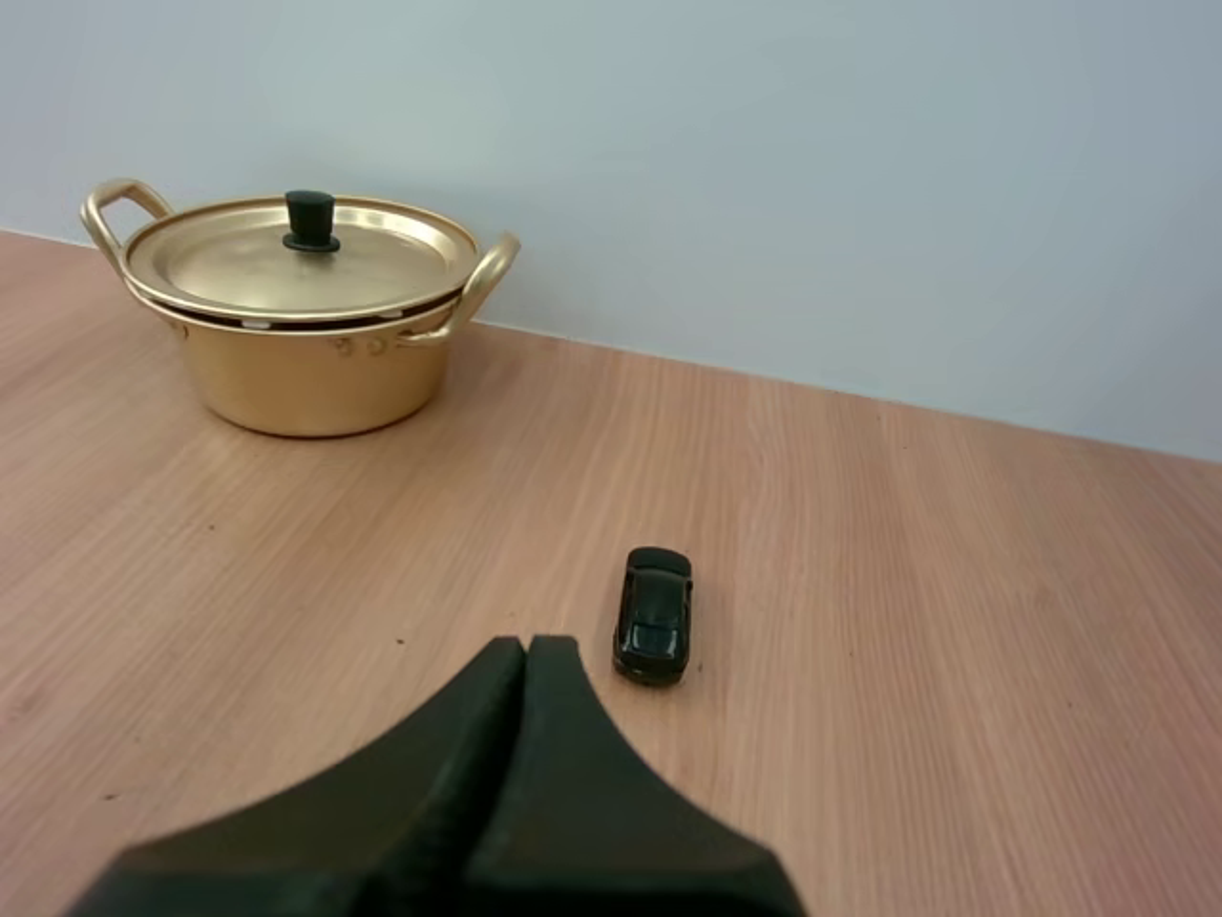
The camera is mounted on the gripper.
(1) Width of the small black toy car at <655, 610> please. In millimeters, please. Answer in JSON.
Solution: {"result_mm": 26}
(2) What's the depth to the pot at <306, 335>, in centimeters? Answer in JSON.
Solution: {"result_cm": 31.7}
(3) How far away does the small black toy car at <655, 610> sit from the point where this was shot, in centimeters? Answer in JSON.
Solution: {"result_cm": 27.6}
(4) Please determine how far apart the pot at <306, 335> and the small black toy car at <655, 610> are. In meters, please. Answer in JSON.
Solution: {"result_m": 0.189}
